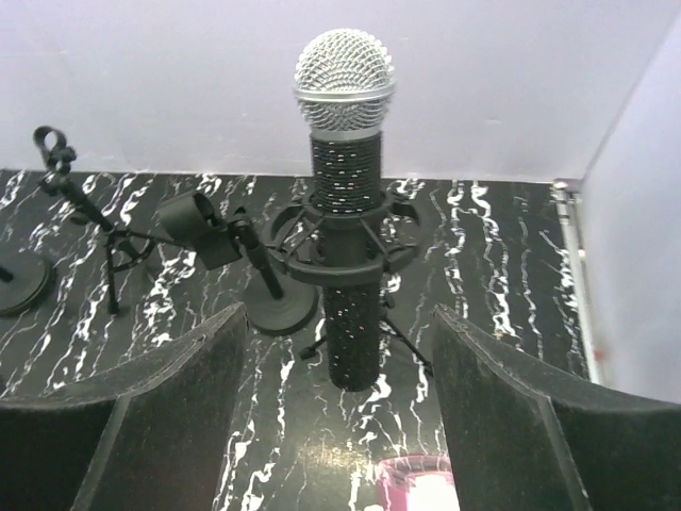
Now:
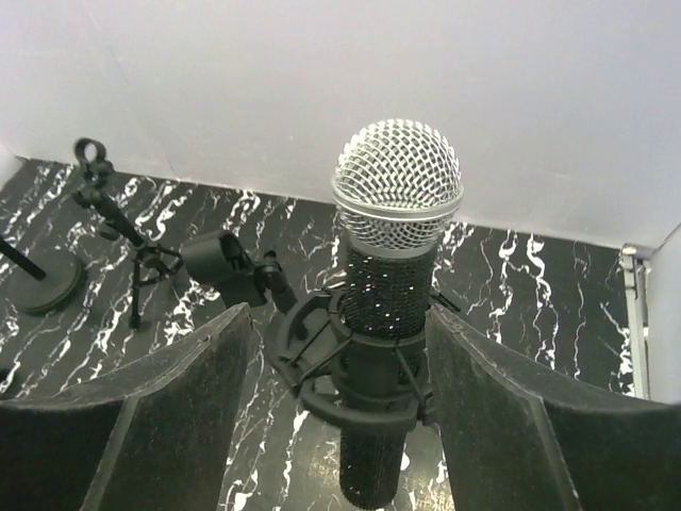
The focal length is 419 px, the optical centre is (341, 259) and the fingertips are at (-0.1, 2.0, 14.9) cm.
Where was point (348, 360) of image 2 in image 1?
[323, 243]
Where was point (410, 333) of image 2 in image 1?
[371, 207]
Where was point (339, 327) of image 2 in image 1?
[313, 211]
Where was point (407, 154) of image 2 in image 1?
[347, 49]
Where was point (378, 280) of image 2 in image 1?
[339, 162]
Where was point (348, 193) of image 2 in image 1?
[306, 87]
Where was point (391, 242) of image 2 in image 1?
[344, 124]
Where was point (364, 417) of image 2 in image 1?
[340, 271]
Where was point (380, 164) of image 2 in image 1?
[328, 59]
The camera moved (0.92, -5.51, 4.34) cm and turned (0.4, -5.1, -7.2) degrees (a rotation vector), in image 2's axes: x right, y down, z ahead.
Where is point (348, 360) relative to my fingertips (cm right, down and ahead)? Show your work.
In image 1: (323, 243)
Lens distortion: small
Corrected for the turn = (323, 243) rotated by (-0.4, 5.1, 7.2) degrees = (362, 246)
Shift in y = 246 − 360 = -114 px
Pixels from centre = 246 − 259 = -13 px
Depth = (focal length × move down − pixels from centre × move ahead) ÷ shift = (419 × (-5.51) − (-13) × 4.34) ÷ (-114) = (-2308.69 − (-56.42)) ÷ (-114) = -2252.27 ÷ (-114) = 19.8 cm
Right of the camera = (x − centre x) × depth ÷ focal length = (348 − 341) × 19.8 ÷ 419 = 0.3 cm
Down from the camera = (y − centre y) × depth ÷ focal length = (360 − 259) × 19.8 ÷ 419 = 4.8 cm
From the fingertips = (right, down, depth) − fingertips = (0.3, 4.8, 19.8) − (-0.1, 2.0, 14.9) = (0.4, 2.8, 4.9) cm
Between the fingers? no
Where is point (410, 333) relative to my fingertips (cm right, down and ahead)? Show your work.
In image 1: (371, 207)
Lens distortion: small
Corrected for the turn = (371, 207) rotated by (-0.4, 5.1, 7.2) degrees = (415, 216)
Shift in y = 216 − 333 = -117 px
Pixels from centre = 216 − 259 = -43 px
Depth = (focal length × move down − pixels from centre × move ahead) ÷ shift = (419 × (-5.51) − (-43) × 4.34) ÷ (-117) = (-2308.69 − (-186.62)) ÷ (-117) = -2122.07 ÷ (-117) = 18.1 cm
Right of the camera = (x − centre x) × depth ÷ focal length = (410 − 341) × 18.1 ÷ 419 = 3.0 cm
Down from the camera = (y − centre y) × depth ÷ focal length = (333 − 259) × 18.1 ÷ 419 = 3.2 cm
From the fingertips = (right, down, depth) − fingertips = (3.0, 3.2, 18.1) − (-0.1, 2.0, 14.9) = (3.1, 1.2, 3.2) cm
Between the fingers? no
